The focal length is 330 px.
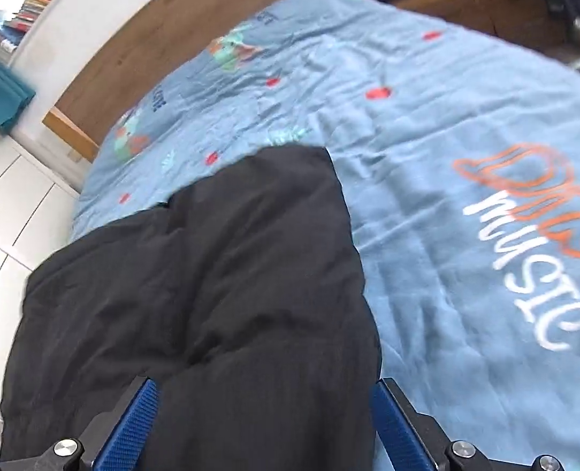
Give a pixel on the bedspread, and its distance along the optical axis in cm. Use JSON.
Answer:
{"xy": [498, 142], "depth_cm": 28.5}

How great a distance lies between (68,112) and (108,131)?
0.27 m

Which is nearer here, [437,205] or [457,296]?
[457,296]

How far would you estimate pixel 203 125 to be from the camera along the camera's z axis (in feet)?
2.87

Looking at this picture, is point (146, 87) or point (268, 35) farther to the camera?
point (146, 87)

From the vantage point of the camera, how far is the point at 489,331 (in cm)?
19.2

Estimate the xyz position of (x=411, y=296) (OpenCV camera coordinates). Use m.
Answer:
(0.097, 0.045, 0.246)

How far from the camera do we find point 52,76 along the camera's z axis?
125.5 cm

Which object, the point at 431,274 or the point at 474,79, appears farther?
the point at 474,79

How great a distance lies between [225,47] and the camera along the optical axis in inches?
41.94

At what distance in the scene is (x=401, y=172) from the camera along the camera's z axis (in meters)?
0.34

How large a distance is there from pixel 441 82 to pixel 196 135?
65.5cm

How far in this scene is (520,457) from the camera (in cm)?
12.7

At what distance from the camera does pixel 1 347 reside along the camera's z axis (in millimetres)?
882

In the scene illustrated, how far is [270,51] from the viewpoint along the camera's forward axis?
0.93 metres

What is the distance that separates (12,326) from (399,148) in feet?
4.90

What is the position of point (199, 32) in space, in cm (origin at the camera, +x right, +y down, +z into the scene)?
(-37.8, -94.5, 125.7)

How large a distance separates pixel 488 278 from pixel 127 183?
1.10 meters
